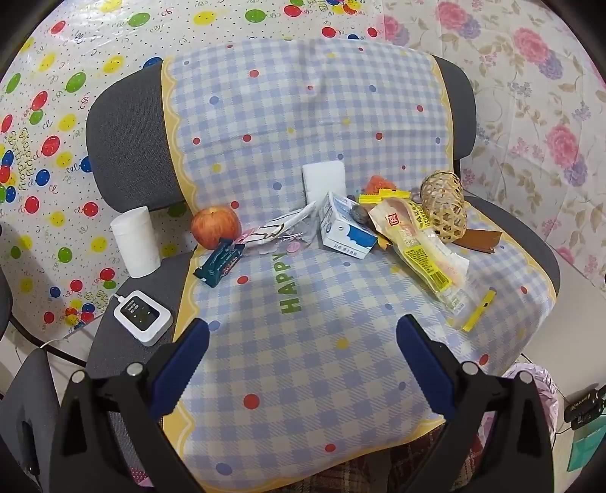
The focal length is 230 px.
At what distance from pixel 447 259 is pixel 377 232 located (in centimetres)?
11.2

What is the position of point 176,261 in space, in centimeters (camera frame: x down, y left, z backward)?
(0.9, 21.7, -36.2)

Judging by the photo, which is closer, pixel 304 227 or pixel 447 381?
pixel 447 381

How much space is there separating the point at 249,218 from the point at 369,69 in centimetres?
37.4

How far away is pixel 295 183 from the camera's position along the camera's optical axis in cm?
39.0

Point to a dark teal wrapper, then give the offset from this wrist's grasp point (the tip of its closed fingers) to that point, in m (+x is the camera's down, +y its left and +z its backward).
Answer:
[219,262], offset (-0.025, 0.115, -0.184)

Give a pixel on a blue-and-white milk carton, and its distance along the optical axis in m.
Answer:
(346, 233), 0.286 m

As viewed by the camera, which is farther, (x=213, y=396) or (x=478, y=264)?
(x=478, y=264)

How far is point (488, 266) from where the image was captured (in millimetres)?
277

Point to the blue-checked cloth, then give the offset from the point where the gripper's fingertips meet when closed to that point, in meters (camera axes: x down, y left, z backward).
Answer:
(295, 379), offset (0.080, 0.006, -0.065)

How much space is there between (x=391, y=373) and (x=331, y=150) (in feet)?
1.180

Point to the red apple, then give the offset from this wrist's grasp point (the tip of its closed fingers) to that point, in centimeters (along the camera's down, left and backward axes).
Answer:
(215, 226), offset (-8.0, 13.6, -21.7)

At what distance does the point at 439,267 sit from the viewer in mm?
265

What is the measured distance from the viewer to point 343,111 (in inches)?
13.82

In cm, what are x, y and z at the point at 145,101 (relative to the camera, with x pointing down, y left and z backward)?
(-25.7, 26.0, -25.7)

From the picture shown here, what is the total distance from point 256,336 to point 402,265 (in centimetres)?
20.0

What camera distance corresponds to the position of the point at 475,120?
38.8 cm

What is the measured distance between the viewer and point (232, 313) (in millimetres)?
266

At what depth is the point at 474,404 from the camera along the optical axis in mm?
44

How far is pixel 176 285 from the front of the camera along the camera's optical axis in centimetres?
31.4

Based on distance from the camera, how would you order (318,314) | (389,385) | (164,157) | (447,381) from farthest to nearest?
(164,157) > (318,314) > (389,385) > (447,381)
